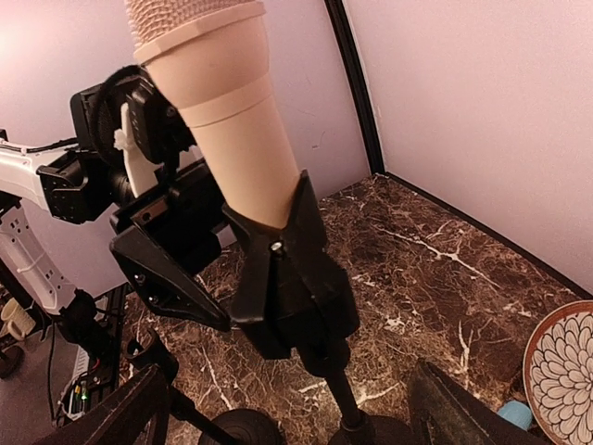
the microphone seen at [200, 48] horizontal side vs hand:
Left
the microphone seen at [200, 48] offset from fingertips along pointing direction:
39 mm
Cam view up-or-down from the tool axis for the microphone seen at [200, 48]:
Up
